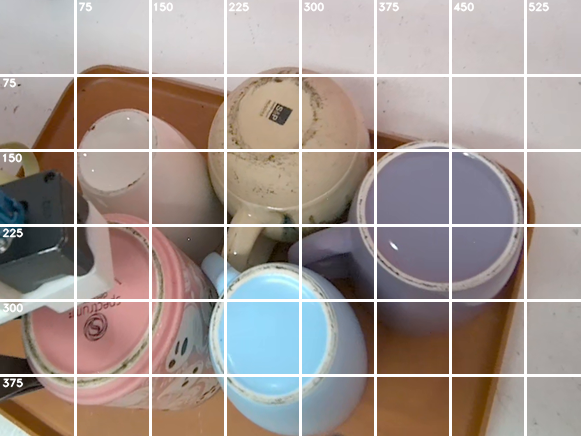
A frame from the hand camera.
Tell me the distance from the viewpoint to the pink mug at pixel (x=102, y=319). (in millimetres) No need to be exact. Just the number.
214
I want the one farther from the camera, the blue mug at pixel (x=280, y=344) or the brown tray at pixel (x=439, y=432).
brown tray
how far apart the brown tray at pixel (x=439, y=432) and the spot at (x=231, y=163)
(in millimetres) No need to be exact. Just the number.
188
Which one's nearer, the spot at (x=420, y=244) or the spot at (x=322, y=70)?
spot at (x=420, y=244)
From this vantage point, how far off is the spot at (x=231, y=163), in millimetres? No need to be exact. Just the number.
276
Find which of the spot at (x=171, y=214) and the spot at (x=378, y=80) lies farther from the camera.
spot at (x=378, y=80)
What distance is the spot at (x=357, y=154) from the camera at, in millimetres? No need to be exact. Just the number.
281
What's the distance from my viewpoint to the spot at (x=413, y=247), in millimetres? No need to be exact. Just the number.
241
